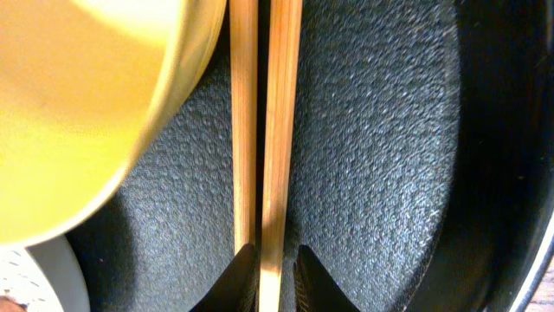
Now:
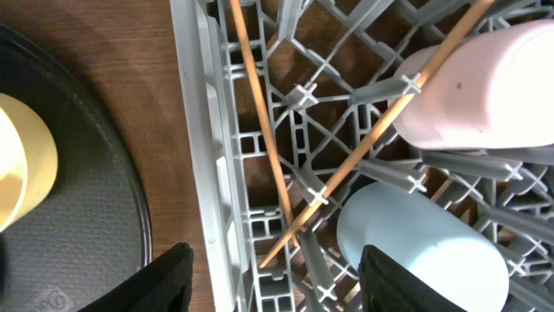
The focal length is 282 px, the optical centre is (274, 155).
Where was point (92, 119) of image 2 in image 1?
out of view
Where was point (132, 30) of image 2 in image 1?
out of view
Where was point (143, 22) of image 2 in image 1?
out of view
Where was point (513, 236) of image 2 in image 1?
out of view
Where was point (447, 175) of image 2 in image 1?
out of view
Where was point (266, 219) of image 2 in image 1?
out of view
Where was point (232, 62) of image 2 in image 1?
out of view
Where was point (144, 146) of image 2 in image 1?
out of view
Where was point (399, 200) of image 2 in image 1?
out of view
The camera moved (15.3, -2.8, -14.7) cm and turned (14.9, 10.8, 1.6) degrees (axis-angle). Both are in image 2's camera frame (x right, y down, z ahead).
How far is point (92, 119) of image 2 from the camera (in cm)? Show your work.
Same point in image 1: out of view, so can't triangulate
Estimated depth ≈ 22.2 cm
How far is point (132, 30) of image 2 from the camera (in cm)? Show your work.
Same point in image 1: out of view, so can't triangulate
Estimated depth ≈ 22.1 cm
